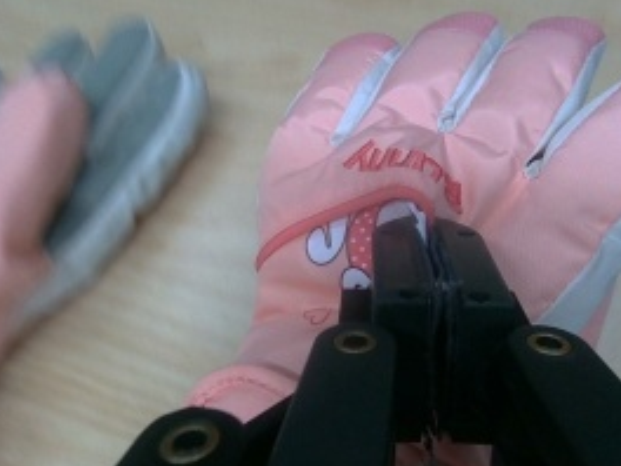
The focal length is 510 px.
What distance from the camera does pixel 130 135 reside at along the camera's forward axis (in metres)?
0.203

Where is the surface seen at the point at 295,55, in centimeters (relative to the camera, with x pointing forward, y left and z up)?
(25.5, 0.7, 8.7)

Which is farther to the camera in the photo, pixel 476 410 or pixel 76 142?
pixel 76 142

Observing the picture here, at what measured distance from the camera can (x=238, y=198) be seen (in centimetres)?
21.8

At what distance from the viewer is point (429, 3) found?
266 mm

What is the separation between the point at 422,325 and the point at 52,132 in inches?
5.94

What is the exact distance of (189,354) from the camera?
18.8 centimetres

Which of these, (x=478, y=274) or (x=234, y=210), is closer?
(x=478, y=274)

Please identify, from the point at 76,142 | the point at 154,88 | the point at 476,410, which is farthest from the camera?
the point at 154,88

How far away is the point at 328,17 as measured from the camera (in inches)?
10.50

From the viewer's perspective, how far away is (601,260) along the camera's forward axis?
0.357ft

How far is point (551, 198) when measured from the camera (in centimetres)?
11.5

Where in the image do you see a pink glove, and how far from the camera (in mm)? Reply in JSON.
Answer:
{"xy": [485, 135], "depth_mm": 130}

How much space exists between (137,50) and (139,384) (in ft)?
0.436

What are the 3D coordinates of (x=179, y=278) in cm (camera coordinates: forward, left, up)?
(20.3, 4.9, -1.8)

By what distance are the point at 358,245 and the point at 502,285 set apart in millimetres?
48

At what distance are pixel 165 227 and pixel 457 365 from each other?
161mm

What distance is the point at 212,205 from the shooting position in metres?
0.217
